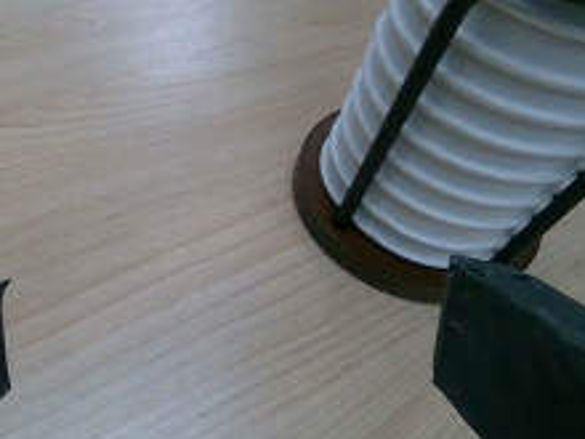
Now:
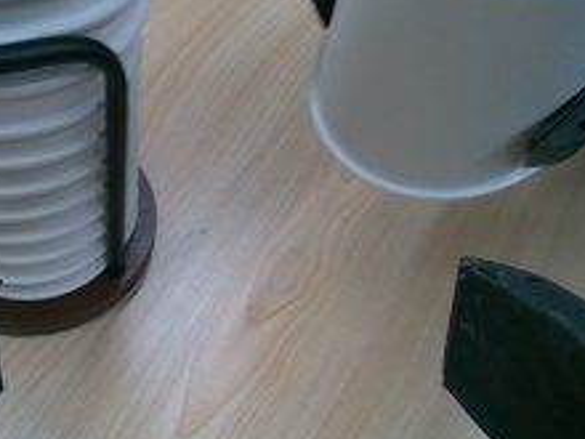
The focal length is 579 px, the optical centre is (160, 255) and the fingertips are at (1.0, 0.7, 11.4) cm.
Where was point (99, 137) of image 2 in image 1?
out of view
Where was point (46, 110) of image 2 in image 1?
out of view
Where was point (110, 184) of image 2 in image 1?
[580, 175]
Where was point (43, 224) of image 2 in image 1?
[495, 190]
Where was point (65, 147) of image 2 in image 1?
out of view
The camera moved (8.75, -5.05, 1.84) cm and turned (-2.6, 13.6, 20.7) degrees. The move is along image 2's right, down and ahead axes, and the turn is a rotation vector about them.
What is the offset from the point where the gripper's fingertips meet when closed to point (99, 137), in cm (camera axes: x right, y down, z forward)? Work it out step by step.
Match in image 1: out of view, so can't triangulate
Depth ≈ 17.2 cm
Right of the camera = (x − centre x) × depth ÷ focal length = (99 − 160) × 17.2 ÷ 579 = -1.8 cm
Down from the camera = (y − centre y) × depth ÷ focal length = (137 − 255) × 17.2 ÷ 579 = -3.5 cm
From the fingertips = (right, down, depth) − fingertips = (-1.8, -3.5, 17.2) − (1.0, 0.7, 11.4) = (-2.8, -4.2, 5.8) cm
Between the fingers? no
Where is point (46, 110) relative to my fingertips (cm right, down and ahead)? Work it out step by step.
Match in image 1: out of view, so can't triangulate
Depth ≈ 15.4 cm
Right of the camera = (x − centre x) × depth ÷ focal length = (46 − 160) × 15.4 ÷ 579 = -3.0 cm
Down from the camera = (y − centre y) × depth ÷ focal length = (110 − 255) × 15.4 ÷ 579 = -3.9 cm
From the fingertips = (right, down, depth) − fingertips = (-3.0, -3.9, 15.4) − (1.0, 0.7, 11.4) = (-4.0, -4.6, 4.0) cm
Between the fingers? no
